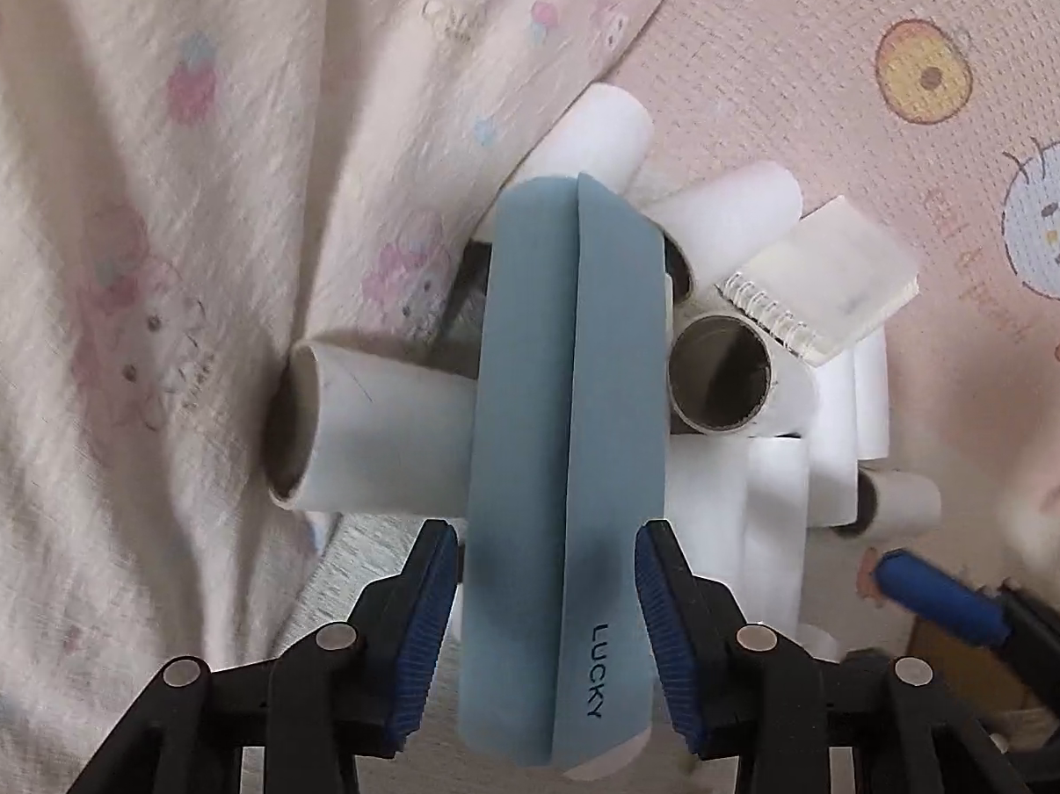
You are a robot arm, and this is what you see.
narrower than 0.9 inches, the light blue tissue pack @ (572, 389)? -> Nope.
